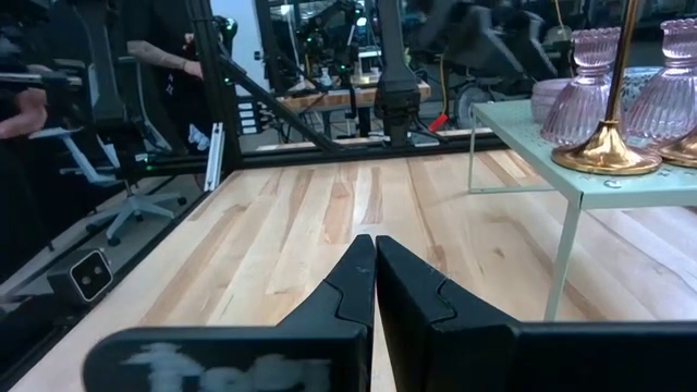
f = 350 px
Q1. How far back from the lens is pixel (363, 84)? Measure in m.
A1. I'd estimate 1.775 m.

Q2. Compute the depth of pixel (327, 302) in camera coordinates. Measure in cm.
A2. Close to 6.5 cm.

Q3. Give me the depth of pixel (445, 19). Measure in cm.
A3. About 36.9 cm from the camera.

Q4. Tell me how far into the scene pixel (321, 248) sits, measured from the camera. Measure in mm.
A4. Somewhere near 444 mm.

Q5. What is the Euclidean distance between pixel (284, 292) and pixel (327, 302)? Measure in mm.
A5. Close to 323 mm.

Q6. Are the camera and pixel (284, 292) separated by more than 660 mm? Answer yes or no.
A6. No.

